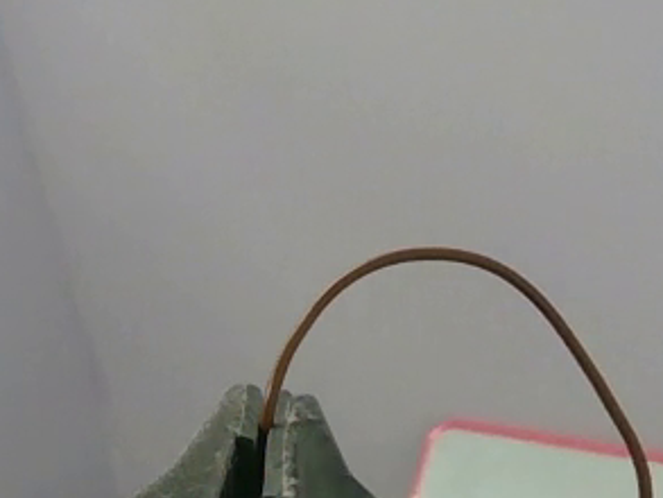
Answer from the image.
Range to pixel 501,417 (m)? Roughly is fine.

Approx. 0.81 m

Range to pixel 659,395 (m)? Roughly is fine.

Approx. 0.72 m

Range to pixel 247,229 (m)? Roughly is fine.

Approx. 0.88 m

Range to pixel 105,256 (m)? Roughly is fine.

Approx. 1.00 m

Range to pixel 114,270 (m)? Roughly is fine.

Approx. 1.01 m

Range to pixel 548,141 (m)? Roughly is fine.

Approx. 0.69 m

